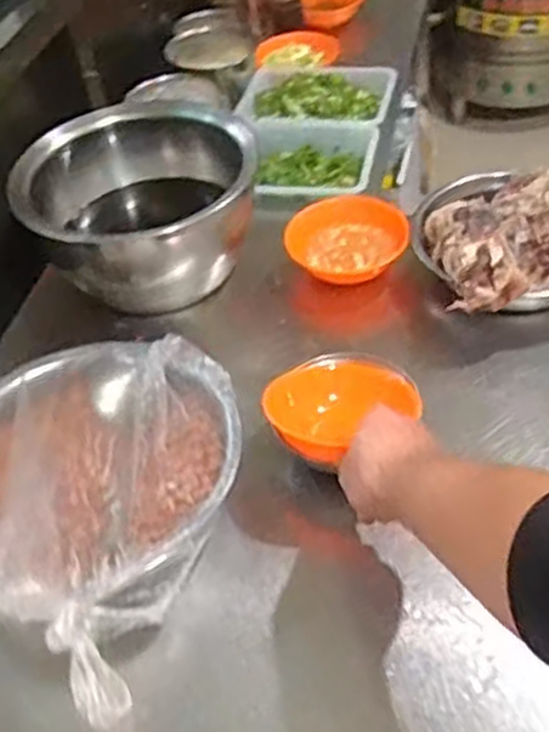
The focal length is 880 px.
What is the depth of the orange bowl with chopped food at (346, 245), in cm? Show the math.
Opposite edges: (282, 239), (409, 239)
Real size ≈ 15.9 cm
Size in pixels = 409 − 282 = 127 px
Depth = focal length × real size ÷ size in pixels = 880 × 15.9 ÷ 127 = 110.2 cm
